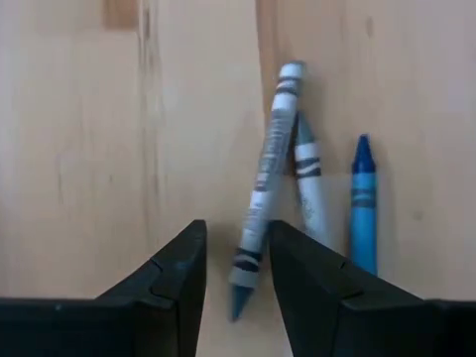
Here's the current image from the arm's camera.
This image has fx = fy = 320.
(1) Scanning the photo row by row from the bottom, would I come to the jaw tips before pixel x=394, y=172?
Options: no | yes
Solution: yes
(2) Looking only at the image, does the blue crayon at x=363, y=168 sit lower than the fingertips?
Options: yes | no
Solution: no
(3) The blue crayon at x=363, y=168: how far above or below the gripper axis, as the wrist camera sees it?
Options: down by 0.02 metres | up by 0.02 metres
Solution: up by 0.02 metres
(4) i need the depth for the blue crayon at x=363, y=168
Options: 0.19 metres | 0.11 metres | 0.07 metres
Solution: 0.11 metres
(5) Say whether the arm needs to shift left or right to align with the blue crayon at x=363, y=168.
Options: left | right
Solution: right
